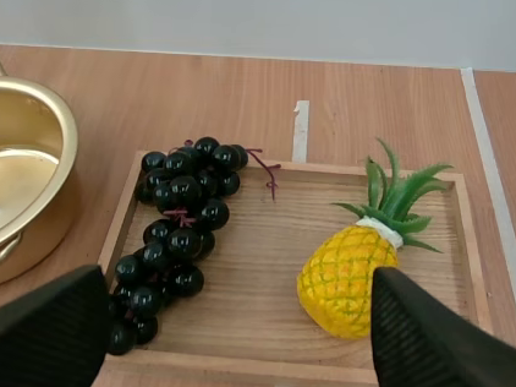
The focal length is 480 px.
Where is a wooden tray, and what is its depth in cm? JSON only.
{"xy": [245, 331], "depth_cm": 31.1}
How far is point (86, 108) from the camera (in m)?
0.45
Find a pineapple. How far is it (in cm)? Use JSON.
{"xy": [334, 279], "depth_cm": 27.2}
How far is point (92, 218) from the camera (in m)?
0.37
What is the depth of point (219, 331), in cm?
31.0
